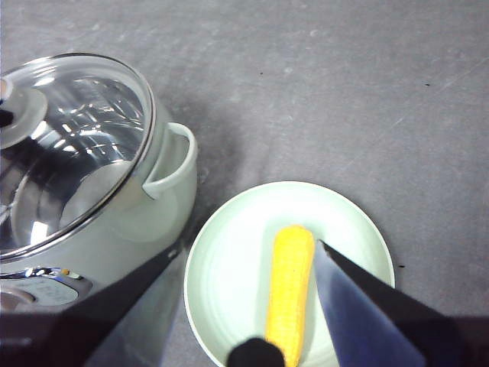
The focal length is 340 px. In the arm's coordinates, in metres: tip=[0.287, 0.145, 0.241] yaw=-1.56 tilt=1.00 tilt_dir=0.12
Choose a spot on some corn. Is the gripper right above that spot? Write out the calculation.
Corn: pixel (290, 287)
Going straight down, the gripper lands at: (285, 345)
Gap right in the picture ≈ 0.008 m
Gap up in the picture ≈ 0.045 m
Picture right, in the arm's axes = (cos(yaw), sin(yaw)) = (cos(-1.56), sin(-1.56)) = (0.011, -1.000)
Picture up, in the arm's axes = (-sin(yaw), cos(yaw)) = (1.000, 0.011)
Move = gap right × picture right + gap up × picture up = 0.008 × (0.011, -1.000) + 0.045 × (1.000, 0.011) = (0.045, -0.008) m
Target = tip + move = (0.287, 0.145) + (0.045, -0.008) = (0.332, 0.137) m
Length of the move = √(0.045² + (-0.008)²) = 0.046 m
Lined up (within 0.02 m)? 0.046 ≥ 0.02, so no
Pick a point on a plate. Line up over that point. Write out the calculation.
Plate: pixel (228, 274)
Going straight down, the gripper lands at: (285, 345)
Gap right in the picture ≈ -0.057 m
Gap up in the picture ≈ 0.074 m
Picture right, in the arm's axes = (cos(yaw), sin(yaw)) = (cos(-1.56), sin(-1.56)) = (0.011, -1.000)
Picture up, in the arm's axes = (-sin(yaw), cos(yaw)) = (1.000, 0.011)
Move = gap right × picture right + gap up × picture up = -0.057 × (0.011, -1.000) + 0.074 × (1.000, 0.011) = (0.073, 0.058) m
Target = tip + move = (0.287, 0.145) + (0.073, 0.058) = (0.360, 0.203) m
Length of the move = √(0.073² + 0.058²) = 0.093 m
Lined up before the move (within 0.02 m)? 0.093 ≥ 0.02, so no
